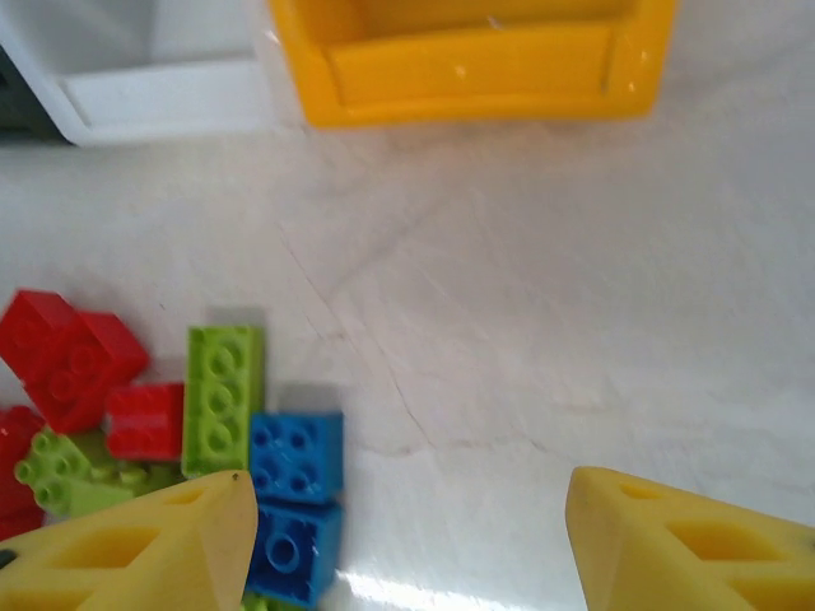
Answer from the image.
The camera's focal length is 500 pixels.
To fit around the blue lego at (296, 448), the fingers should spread 1.4 in.
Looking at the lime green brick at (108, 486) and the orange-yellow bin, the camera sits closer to the orange-yellow bin.
